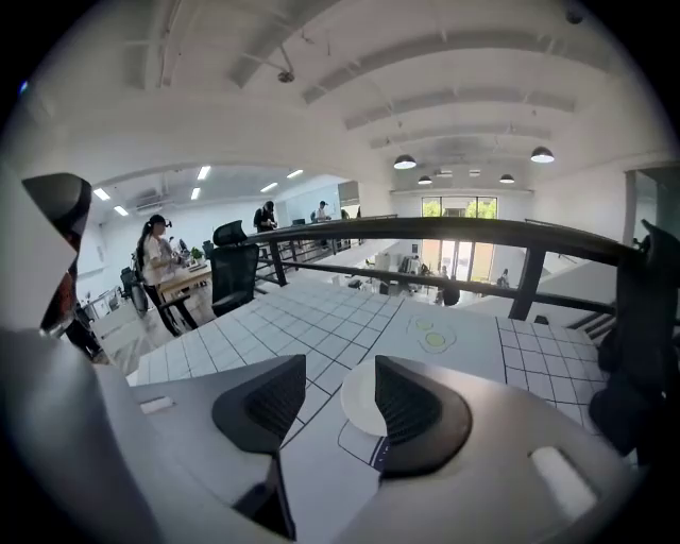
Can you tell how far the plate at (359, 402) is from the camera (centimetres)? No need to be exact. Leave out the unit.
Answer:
23
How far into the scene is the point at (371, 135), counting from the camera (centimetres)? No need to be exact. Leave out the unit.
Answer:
388
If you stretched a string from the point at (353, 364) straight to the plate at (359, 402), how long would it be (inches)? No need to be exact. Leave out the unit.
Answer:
3
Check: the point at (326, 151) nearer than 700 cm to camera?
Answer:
Yes
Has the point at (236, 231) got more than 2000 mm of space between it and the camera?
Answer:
No
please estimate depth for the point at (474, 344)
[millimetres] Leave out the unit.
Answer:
289
